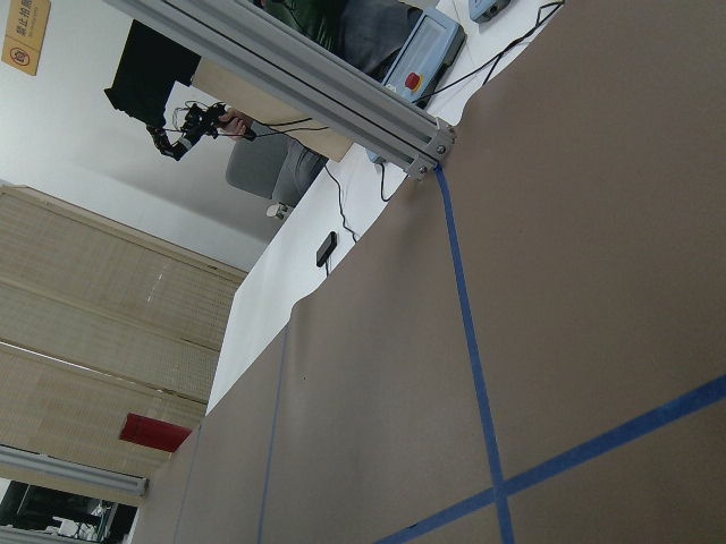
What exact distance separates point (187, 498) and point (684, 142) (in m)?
0.97

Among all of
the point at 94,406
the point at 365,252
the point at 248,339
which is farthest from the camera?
the point at 94,406

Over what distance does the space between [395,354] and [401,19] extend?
3.460ft

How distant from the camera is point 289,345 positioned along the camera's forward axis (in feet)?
2.64

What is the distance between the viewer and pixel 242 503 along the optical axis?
72.6cm

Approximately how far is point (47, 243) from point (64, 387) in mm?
692

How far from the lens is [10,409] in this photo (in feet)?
5.83

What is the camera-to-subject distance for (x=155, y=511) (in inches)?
44.94

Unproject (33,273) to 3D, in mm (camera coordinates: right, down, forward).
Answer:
(-1342, 14, 2123)

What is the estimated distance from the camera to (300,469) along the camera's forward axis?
609 mm

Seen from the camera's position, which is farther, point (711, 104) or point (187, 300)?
point (187, 300)

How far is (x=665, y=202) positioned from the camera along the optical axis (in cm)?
31.8

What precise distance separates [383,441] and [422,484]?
0.251ft

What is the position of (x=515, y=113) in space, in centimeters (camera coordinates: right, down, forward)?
(14.6, -15.1, 50.3)

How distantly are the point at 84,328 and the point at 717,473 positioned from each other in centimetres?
226.1

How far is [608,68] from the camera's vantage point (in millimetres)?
411

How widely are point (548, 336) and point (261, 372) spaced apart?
0.61 metres

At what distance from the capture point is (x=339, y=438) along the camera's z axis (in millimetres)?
557

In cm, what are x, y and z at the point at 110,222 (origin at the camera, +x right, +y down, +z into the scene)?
(-119.8, -22.6, 247.9)

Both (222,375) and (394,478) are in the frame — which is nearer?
(394,478)

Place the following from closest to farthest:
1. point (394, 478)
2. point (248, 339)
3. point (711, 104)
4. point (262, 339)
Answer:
point (711, 104), point (394, 478), point (262, 339), point (248, 339)

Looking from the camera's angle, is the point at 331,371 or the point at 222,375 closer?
the point at 331,371

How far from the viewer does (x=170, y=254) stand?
2.56m
